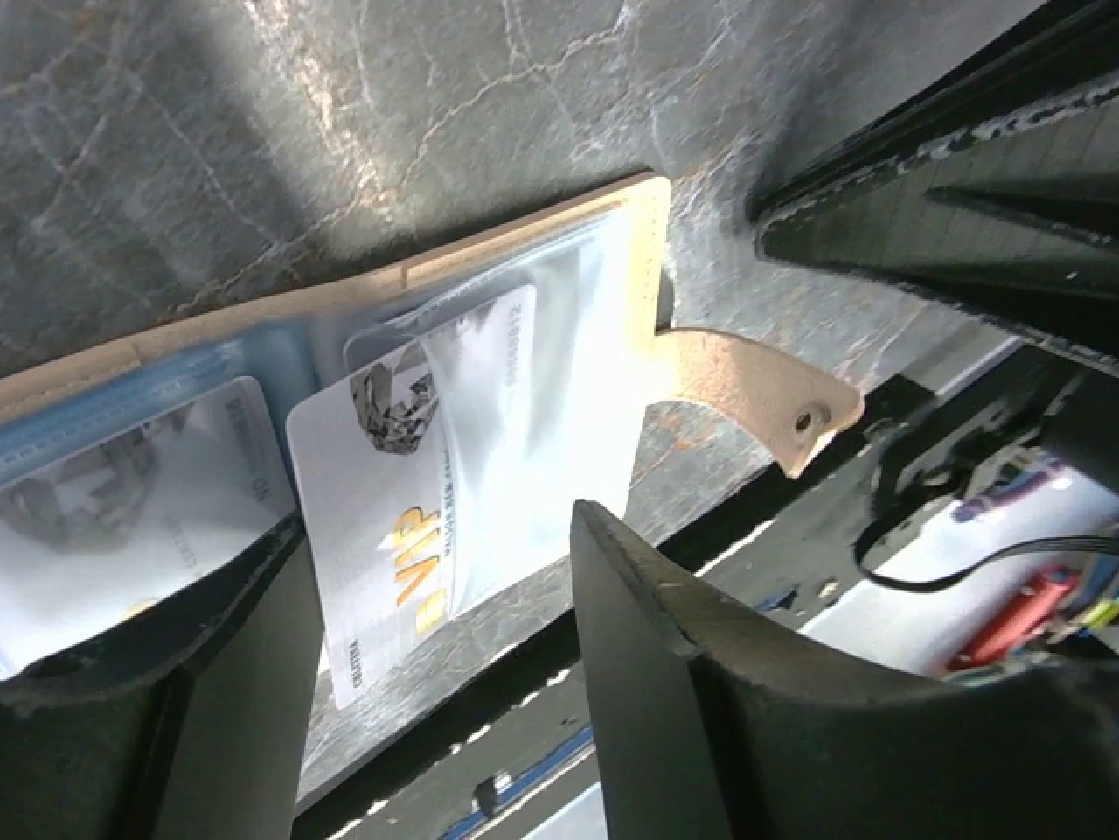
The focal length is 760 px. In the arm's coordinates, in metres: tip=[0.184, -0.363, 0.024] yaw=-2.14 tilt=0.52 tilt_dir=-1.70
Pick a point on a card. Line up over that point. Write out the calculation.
Card: at (383, 454)
Going straight down, the gripper lands at: (438, 501)
Offset right in the picture ≈ -0.011 m
Offset up in the picture ≈ 0.018 m
Picture right, in the arm's axes = (cos(yaw), sin(yaw)) = (cos(-2.14), sin(-2.14)) = (-0.539, -0.842)
Picture up, in the arm's axes = (-sin(yaw), cos(yaw)) = (0.842, -0.539)
Move = offset right · picture right + offset up · picture up = -0.011 · (-0.539, -0.842) + 0.018 · (0.842, -0.539) = (0.021, 0.000) m
New position = tip + move = (0.184, -0.363) + (0.021, 0.000) = (0.205, -0.363) m
Distance to move = √(0.021² + 0.000²) = 0.021 m
Lined up already (within 0.02 m)? 0.021 ≥ 0.02, so no
